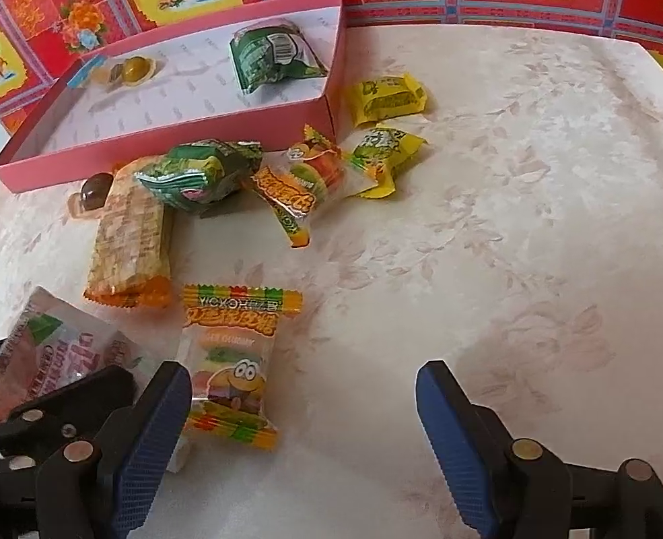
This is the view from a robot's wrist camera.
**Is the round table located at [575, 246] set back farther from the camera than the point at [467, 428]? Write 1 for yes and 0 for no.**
1

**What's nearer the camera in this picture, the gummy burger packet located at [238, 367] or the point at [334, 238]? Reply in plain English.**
It's the gummy burger packet located at [238, 367].

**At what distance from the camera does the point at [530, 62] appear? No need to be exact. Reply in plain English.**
The point at [530, 62] sits about 0.24 m away.

